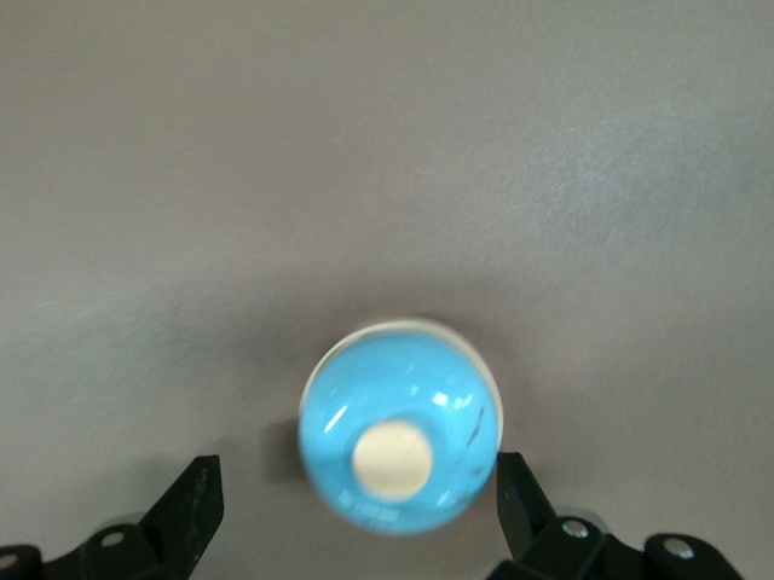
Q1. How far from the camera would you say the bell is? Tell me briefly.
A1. Roughly 13 centimetres.

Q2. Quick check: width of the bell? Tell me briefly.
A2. The bell: about 6 centimetres.

